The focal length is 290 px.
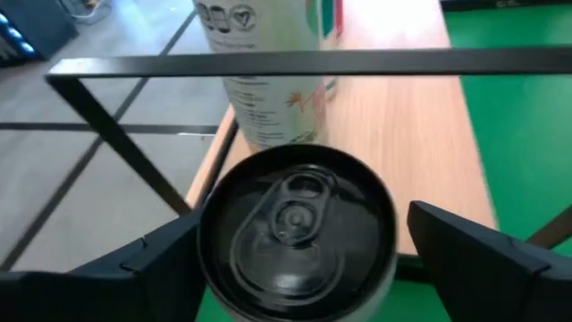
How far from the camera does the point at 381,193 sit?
0.074 metres

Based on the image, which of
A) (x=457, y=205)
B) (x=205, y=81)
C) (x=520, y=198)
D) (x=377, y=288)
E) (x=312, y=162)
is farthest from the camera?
(x=205, y=81)

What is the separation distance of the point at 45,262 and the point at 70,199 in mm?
371

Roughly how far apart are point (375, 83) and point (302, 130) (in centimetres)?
14.4

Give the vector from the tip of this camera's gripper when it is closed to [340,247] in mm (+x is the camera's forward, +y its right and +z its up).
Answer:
(-40, 3, -1)

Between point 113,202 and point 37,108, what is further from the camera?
point 37,108

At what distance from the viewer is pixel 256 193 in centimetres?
8.3

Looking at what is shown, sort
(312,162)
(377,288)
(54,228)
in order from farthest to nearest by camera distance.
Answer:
1. (54,228)
2. (312,162)
3. (377,288)

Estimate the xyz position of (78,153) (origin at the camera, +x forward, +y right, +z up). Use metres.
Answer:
(1.844, -1.355, 0.070)

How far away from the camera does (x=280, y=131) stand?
171 millimetres

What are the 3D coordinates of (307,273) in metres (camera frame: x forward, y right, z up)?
(0.067, 0.004, -0.025)

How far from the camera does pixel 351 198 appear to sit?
78 millimetres

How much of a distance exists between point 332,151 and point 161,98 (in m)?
2.286

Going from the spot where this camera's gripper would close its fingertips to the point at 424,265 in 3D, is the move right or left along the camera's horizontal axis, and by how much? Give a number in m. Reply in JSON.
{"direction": "right", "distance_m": 0.036}

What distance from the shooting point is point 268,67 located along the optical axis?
0.091 m

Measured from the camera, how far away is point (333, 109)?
0.267 meters

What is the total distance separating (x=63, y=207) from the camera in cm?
155.5

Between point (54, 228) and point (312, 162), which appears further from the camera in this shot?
point (54, 228)

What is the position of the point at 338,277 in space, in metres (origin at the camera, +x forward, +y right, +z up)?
(0.066, 0.011, -0.026)

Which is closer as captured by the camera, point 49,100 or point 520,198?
point 520,198

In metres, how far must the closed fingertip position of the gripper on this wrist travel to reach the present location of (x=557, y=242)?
0.119

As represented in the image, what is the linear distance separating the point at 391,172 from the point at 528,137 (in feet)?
0.554

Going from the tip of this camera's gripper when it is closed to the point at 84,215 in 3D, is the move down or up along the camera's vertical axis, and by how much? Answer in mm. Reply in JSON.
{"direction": "down", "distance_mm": 247}

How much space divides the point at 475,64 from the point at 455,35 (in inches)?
15.88

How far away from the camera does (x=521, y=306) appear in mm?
61

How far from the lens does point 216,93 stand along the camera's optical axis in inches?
80.63

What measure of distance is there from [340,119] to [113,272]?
0.225 m
